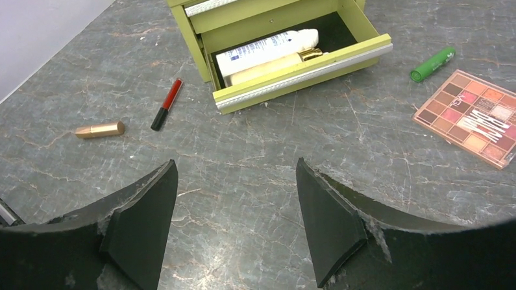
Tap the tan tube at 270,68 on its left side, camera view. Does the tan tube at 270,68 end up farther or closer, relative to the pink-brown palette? closer
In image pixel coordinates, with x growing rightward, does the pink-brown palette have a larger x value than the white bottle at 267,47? yes
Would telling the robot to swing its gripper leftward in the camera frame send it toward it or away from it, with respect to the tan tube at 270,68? away from it
